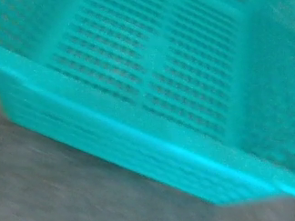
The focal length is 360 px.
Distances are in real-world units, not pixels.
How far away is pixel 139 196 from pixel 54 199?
6.4 cm

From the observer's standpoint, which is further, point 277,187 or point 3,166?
point 3,166

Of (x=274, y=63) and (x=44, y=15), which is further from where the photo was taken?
(x=274, y=63)

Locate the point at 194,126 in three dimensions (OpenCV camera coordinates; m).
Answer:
(0.042, 0.015, 0.324)

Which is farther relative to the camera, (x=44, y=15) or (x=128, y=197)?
(x=44, y=15)

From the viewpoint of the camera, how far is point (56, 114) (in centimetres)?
22.1

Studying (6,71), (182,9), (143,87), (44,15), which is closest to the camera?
(6,71)

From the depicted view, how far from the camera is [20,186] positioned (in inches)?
9.60

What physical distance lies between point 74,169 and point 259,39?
0.252 meters

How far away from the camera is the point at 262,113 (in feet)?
1.044

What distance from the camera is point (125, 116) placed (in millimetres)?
177

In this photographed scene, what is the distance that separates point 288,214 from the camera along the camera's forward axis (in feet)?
1.024

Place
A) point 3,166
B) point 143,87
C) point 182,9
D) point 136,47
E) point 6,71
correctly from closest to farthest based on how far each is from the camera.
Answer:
point 6,71 < point 3,166 < point 143,87 < point 136,47 < point 182,9

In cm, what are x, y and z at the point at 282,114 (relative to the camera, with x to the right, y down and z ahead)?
(11.0, 0.4, 29.2)

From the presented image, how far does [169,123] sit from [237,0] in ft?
1.062

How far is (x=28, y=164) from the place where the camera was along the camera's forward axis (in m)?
0.255

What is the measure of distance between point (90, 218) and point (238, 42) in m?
0.279

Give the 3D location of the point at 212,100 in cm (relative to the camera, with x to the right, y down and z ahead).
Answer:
(6.4, -0.9, 35.3)

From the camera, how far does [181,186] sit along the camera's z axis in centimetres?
27.6

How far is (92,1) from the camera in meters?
0.377

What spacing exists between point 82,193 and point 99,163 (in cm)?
2.9

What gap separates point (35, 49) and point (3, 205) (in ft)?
0.434

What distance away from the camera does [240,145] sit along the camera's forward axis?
0.325 m
